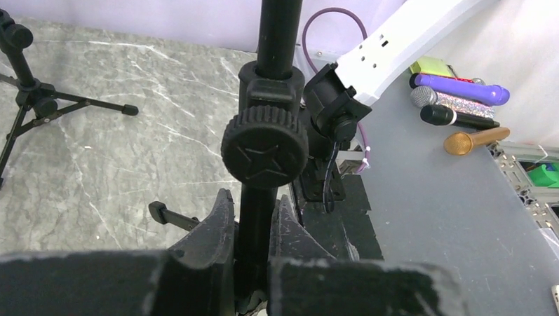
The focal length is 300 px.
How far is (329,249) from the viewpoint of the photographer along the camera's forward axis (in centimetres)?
42.3

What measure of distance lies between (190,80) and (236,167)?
1.603ft

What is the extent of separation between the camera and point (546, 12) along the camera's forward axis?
2.603ft

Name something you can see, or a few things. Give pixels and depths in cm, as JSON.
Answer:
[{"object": "round clamp knob", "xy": [264, 149], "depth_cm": 7.8}]

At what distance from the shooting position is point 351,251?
1.403ft

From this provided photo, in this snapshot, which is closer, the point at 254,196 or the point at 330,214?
the point at 254,196

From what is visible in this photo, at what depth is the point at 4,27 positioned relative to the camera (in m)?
0.28

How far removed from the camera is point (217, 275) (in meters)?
0.06

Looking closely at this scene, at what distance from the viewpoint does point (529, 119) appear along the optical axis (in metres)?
1.15

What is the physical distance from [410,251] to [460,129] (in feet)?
1.25

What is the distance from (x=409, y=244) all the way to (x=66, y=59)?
612 mm

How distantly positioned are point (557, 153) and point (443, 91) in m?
0.34

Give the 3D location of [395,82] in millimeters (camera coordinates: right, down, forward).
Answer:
(280, -182, 735)

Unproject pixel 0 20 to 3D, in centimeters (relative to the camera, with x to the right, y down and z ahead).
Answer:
(-25.9, -12.8, 27.6)

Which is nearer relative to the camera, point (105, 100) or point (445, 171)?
point (105, 100)

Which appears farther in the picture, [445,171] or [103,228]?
[445,171]

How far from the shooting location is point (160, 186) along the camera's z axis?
0.40 m

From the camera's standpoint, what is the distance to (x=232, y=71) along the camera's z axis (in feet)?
1.89
